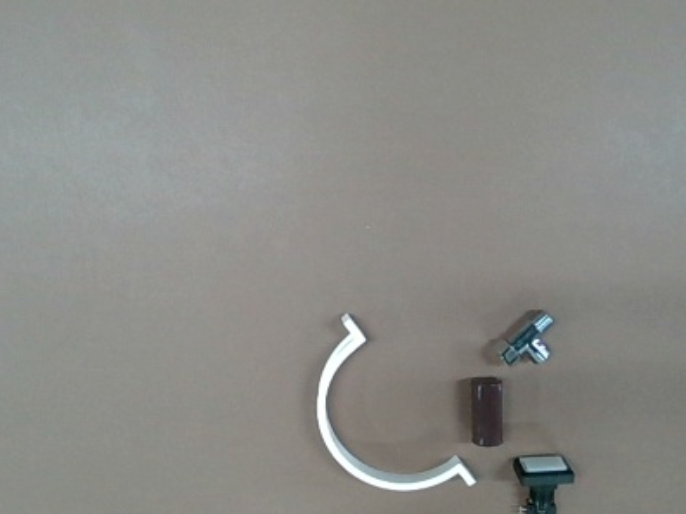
point 525,308 camera depth: 62.7 centimetres
point 71,142 depth estimate: 61.5 centimetres
point 669,258 depth value: 62.4 centimetres
lens-to-point 61,298 distance: 62.6 centimetres
